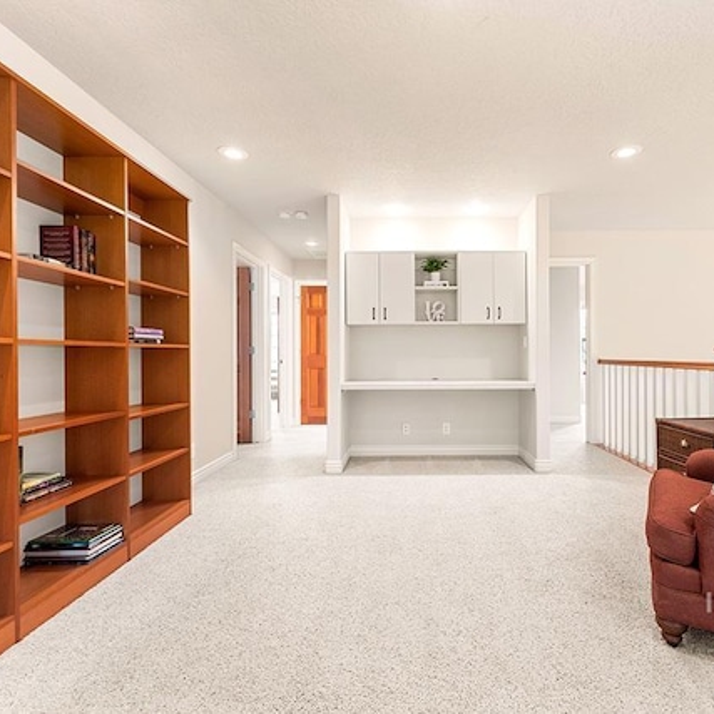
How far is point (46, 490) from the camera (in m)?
2.129
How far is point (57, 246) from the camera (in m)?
2.312
